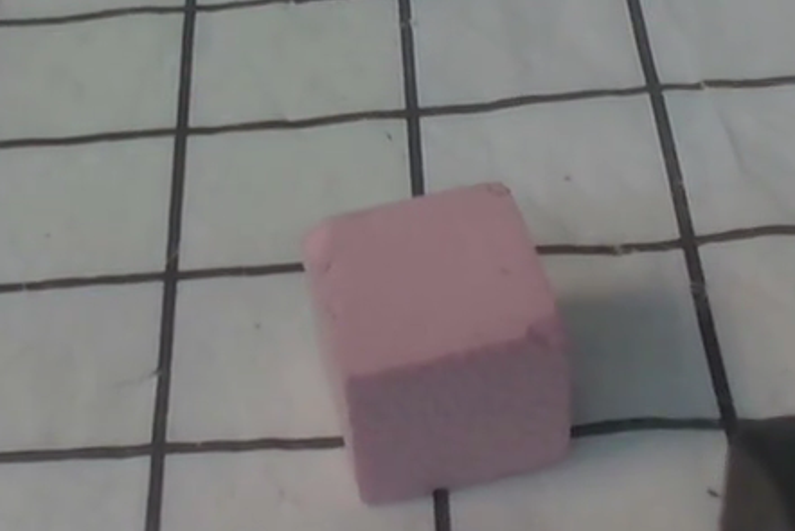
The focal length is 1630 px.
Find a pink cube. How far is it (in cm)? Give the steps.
Position in the image: (443, 335)
Opposite edges: (411, 201), (475, 483)
Size in the image = sqrt((475 - 411)**2 + (483 - 201)**2) = 289 px
Physical size ~ 4.7 cm
Depth = focal length * physical size / size in the image = 1630 * 4.7 / 289 = 26.5 cm
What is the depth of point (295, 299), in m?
0.303
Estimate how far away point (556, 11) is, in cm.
34.8
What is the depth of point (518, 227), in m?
0.260
